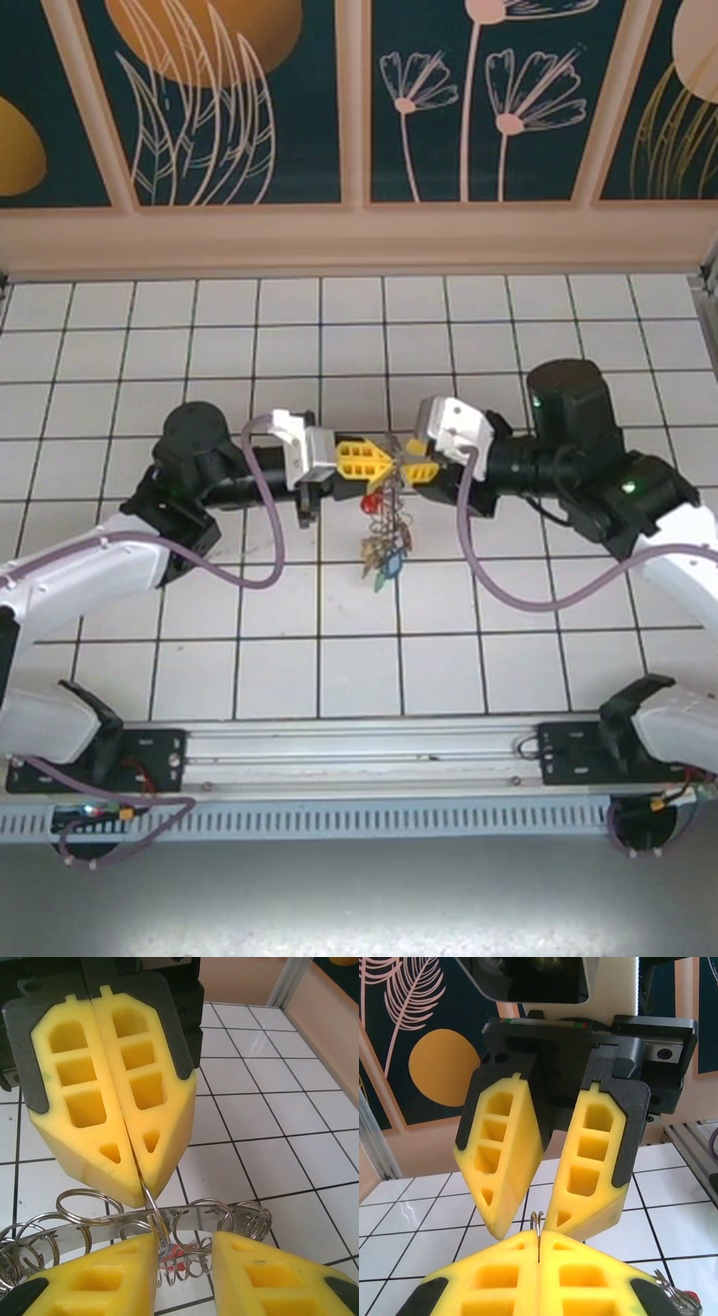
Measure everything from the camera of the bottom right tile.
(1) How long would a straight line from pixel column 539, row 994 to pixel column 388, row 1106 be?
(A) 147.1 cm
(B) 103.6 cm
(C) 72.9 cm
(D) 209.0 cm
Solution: C
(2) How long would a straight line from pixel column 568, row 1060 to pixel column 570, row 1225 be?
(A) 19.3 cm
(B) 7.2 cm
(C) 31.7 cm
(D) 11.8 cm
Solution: B
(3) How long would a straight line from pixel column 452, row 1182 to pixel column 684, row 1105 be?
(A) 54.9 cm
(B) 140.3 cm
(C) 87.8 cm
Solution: A
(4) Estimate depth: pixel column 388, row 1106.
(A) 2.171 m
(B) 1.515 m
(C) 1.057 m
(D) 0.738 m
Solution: D
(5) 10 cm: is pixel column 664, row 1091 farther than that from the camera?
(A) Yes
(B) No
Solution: A
